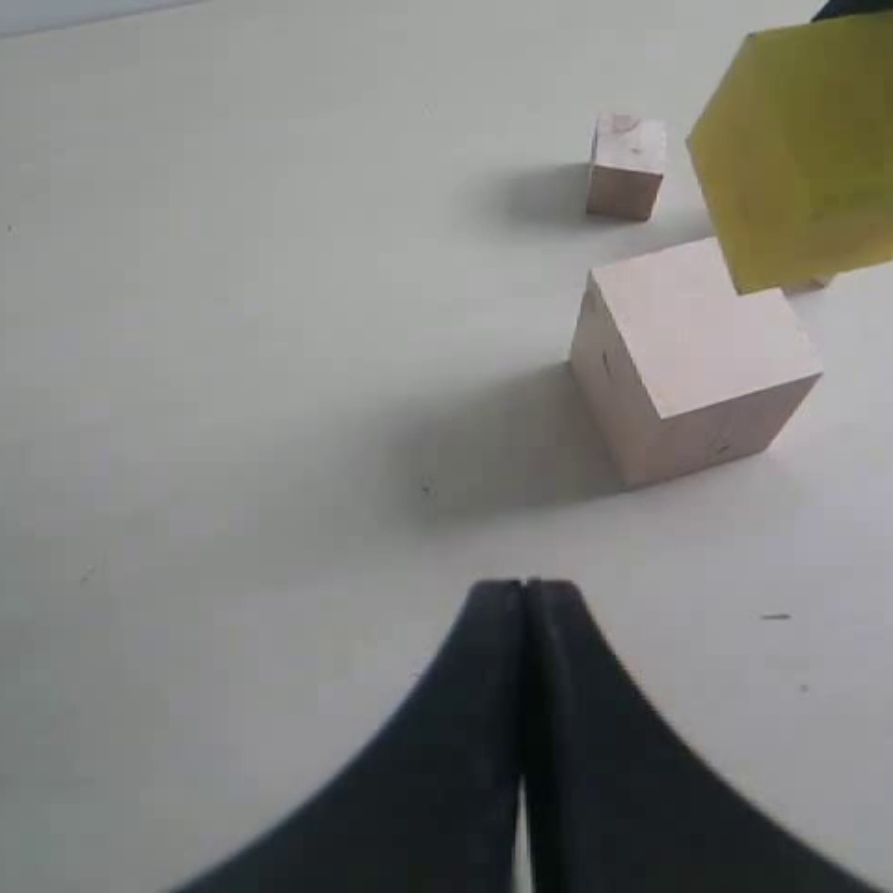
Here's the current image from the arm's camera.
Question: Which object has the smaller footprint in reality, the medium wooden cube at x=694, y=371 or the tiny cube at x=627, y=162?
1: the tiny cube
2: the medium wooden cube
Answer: 1

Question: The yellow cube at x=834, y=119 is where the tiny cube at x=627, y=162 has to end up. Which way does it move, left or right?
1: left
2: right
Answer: 2

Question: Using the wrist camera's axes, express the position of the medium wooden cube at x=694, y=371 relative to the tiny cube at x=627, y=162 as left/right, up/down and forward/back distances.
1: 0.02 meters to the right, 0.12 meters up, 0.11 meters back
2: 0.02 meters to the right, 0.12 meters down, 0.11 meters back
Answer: 2

